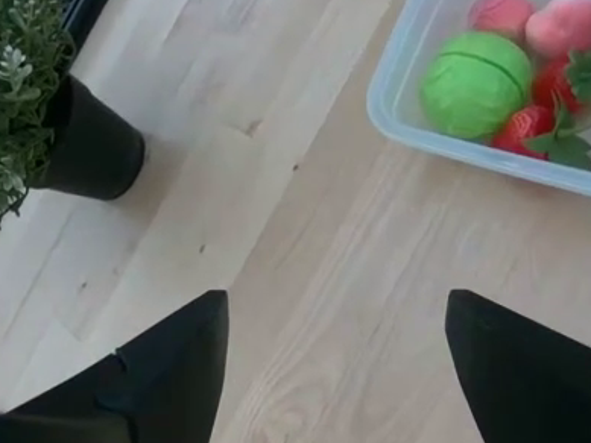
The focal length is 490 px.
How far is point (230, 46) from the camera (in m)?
0.372
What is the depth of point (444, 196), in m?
0.260
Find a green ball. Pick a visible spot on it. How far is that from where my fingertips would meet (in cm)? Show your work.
Where the fingertips would meet: at (342, 317), depth ≈ 11.0 cm
Green ball: at (477, 81), depth ≈ 22.3 cm
Ahead = object depth − fingertip depth = 22.3 − 11.0 = 11.3 cm
Right of the fingertips ≈ 7.2 cm
Down from the fingertips ≈ -8.8 cm
Distance = √(ahead² + right² + down²) = √(11.3² + 7.2² + (-8.8)²) = 16.0 cm
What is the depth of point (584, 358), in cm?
7.1
